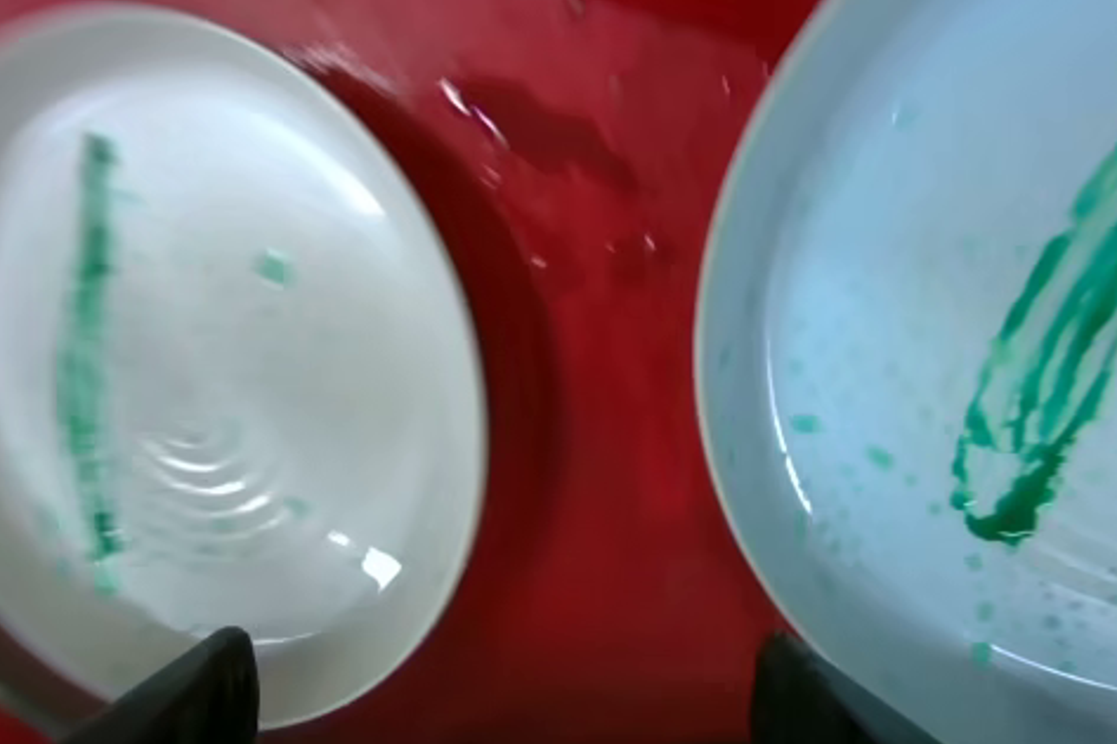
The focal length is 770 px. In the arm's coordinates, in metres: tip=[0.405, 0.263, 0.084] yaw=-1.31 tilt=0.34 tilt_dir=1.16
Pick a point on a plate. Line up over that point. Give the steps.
Plate: at (171, 353)
Spot straight below the gripper: (607, 456)
Error right in the picture ≈ -0.120 m
Error up in the picture ≈ 0.017 m
Picture right, in the arm's axes = (cos(yaw), sin(yaw)) = (cos(-1.31), sin(-1.31)) = (0.258, -0.966)
Picture up, in the arm's axes = (-sin(yaw), cos(yaw)) = (0.966, 0.258)
Move = error right * picture right + error up * picture up = -0.120 * (0.258, -0.966) + 0.017 * (0.966, 0.258) = (-0.015, 0.120) m
Goal = tip + move = (0.405, 0.263) + (-0.015, 0.120) = (0.390, 0.383) m
Length of the move = sqrt((-0.015)^2 + 0.120^2) = 0.121 m
Already lined up (within 0.02 m)? 0.121 >= 0.02, so no
